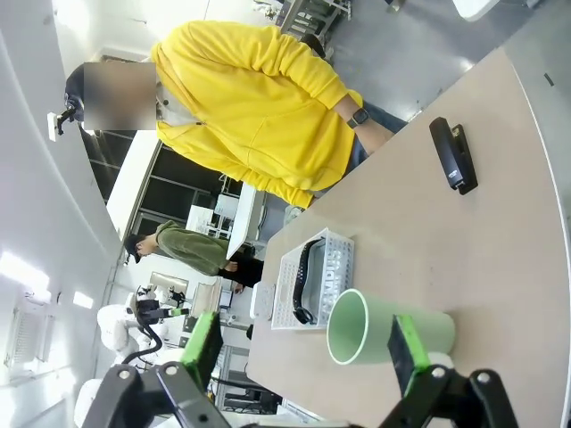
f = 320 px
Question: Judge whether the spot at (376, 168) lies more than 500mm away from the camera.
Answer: Yes.

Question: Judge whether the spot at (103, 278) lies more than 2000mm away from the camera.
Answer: Yes.

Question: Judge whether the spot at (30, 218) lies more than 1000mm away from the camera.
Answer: Yes.

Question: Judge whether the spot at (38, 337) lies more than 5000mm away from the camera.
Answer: No.

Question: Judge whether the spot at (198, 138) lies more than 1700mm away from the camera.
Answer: No.

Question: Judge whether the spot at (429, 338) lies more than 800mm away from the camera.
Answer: No.

